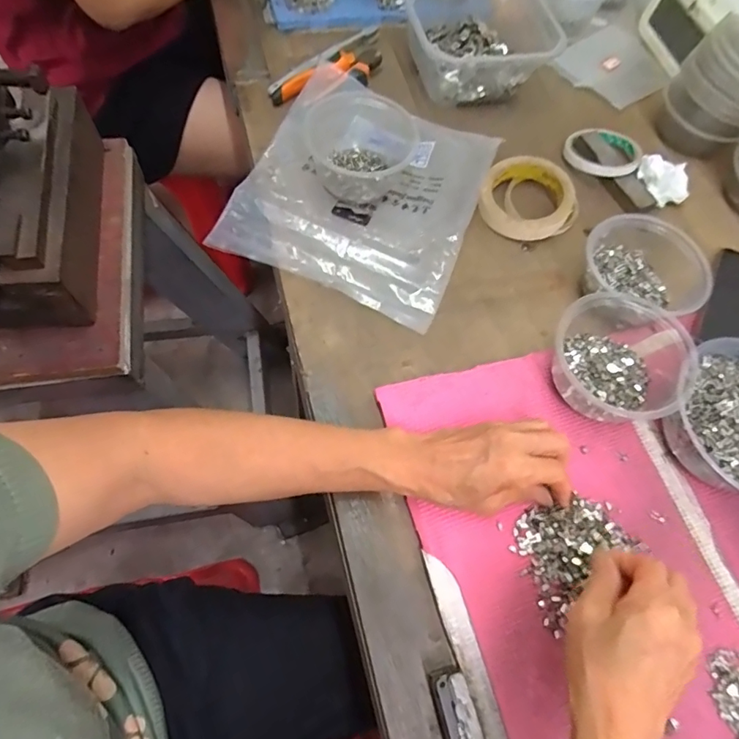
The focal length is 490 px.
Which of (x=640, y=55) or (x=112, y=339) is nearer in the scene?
(x=112, y=339)

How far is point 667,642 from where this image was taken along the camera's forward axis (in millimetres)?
277

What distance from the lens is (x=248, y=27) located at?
59.2 centimetres

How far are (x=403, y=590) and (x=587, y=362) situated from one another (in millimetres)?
252

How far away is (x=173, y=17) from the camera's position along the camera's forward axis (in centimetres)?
68.5

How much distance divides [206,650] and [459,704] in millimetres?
276

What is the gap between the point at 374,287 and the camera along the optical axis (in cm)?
49.2

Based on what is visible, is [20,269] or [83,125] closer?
[20,269]

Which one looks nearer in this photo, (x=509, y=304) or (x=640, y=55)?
(x=509, y=304)

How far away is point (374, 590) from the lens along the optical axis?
0.38 metres

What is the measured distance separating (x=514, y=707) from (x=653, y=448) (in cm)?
24.2

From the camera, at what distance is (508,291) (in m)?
0.50

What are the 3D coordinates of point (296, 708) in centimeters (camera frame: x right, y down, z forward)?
(-7.6, 35.3, 51.2)

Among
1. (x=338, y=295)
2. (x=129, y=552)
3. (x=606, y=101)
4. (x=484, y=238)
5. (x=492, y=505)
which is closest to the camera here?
(x=492, y=505)

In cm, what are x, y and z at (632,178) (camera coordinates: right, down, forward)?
(30.0, -21.8, 56.0)

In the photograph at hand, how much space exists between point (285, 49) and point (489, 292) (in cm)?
39.7

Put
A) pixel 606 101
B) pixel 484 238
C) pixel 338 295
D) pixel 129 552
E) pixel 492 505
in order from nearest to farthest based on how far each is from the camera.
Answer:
pixel 492 505 → pixel 338 295 → pixel 484 238 → pixel 606 101 → pixel 129 552

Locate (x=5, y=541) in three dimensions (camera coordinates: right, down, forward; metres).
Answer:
(-0.184, 0.087, 0.249)

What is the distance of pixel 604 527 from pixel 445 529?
13.0cm

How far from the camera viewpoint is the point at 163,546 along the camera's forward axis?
1.01 metres

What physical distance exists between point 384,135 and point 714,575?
538 mm

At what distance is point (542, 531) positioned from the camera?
394mm

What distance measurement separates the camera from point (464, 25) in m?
0.62
